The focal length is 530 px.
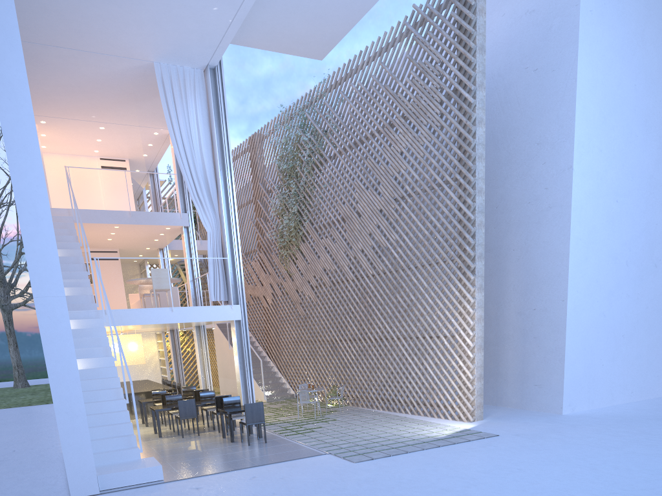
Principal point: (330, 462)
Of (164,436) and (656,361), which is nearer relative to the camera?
(164,436)

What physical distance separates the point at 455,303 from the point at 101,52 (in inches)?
164

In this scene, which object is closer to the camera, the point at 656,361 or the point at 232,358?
the point at 656,361

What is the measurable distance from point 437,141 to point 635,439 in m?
3.52

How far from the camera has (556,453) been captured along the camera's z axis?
422 cm

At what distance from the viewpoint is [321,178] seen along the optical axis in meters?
7.10

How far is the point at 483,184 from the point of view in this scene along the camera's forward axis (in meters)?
5.27

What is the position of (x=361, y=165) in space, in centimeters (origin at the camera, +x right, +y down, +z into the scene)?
(37, -357, 640)

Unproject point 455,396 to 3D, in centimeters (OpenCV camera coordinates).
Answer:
(136, -71, 582)

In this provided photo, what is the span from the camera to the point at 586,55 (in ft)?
16.7

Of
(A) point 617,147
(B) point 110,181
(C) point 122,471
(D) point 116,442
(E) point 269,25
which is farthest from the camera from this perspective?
(B) point 110,181

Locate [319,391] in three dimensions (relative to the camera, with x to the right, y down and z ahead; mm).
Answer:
(-173, -1069, 8116)

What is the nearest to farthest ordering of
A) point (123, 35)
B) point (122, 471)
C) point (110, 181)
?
point (122, 471) → point (123, 35) → point (110, 181)

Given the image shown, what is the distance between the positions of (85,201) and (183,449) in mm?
5036

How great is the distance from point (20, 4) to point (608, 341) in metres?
6.30

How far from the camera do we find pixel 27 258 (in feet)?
11.2

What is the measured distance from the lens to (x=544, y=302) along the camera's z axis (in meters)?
5.83

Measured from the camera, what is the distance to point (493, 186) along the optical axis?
20.3 feet

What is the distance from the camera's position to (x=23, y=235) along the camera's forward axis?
133 inches

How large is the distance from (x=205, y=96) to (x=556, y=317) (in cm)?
435

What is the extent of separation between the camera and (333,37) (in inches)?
214

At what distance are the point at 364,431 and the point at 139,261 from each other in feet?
23.1

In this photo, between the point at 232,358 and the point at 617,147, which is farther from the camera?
the point at 232,358
